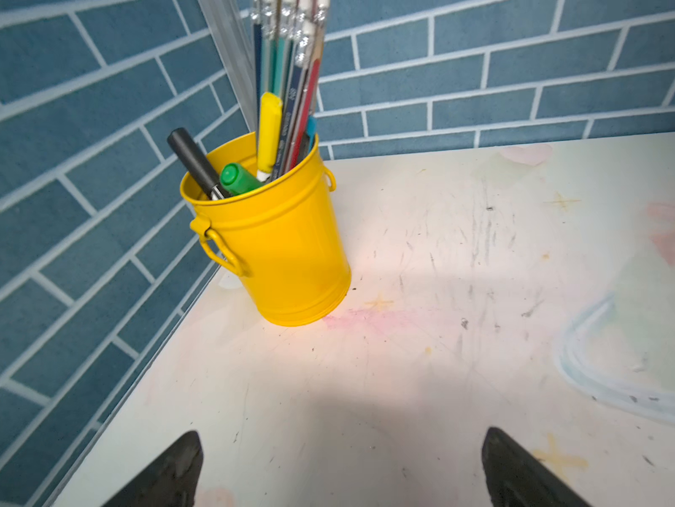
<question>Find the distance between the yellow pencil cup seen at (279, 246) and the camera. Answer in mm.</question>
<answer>187 mm</answer>
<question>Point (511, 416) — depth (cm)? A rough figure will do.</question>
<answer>16 cm</answer>
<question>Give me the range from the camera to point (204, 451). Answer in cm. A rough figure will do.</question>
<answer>18 cm</answer>
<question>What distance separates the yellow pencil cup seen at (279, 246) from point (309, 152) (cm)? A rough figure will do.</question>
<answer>6 cm</answer>
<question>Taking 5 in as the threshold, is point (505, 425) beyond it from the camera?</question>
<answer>yes</answer>
